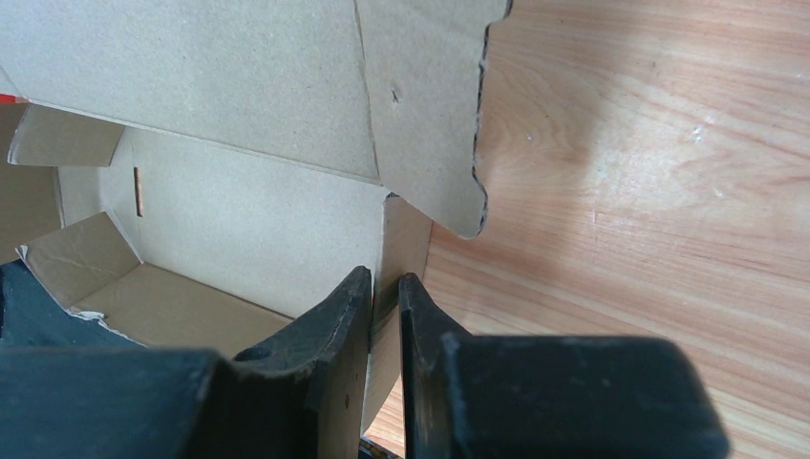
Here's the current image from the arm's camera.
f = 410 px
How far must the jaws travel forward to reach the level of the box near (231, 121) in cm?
Measured along the approach axis, the fingertips are short of the box by 2.6 cm.
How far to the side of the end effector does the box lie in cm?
The side-to-side move that centers the gripper on the box is 4.8 cm left.
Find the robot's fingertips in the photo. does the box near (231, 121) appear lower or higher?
The box near (231, 121) is higher in the photo.
